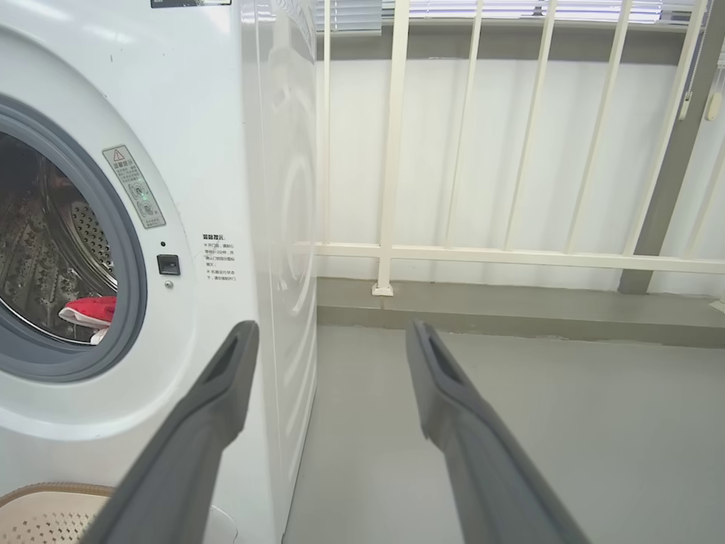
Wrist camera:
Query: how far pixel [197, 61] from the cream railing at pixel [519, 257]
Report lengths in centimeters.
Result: 119.0
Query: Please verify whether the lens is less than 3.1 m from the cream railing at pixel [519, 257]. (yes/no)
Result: yes
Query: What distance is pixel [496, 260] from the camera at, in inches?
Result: 51.0
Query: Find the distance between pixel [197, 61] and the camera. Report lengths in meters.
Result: 0.293
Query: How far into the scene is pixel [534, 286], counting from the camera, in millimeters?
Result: 1444
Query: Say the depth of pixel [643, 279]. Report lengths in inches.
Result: 56.3
